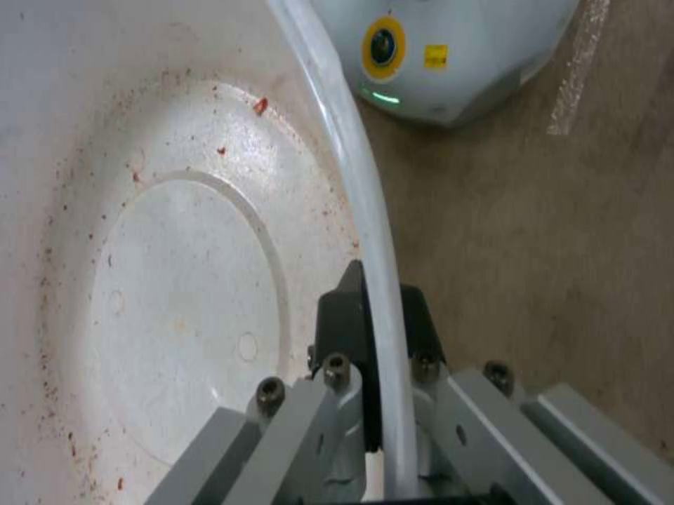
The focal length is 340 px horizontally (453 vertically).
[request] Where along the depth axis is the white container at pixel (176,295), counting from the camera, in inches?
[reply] It's 7.8 inches away.
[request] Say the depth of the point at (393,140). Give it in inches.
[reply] Approximately 35.0 inches.
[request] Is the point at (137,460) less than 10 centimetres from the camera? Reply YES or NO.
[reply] NO
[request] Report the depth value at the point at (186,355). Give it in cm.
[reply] Its depth is about 19.7 centimetres.
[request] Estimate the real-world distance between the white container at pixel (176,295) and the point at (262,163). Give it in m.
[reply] Straight line: 0.077 metres.
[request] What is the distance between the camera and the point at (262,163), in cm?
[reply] The point at (262,163) sits about 18.6 centimetres away.
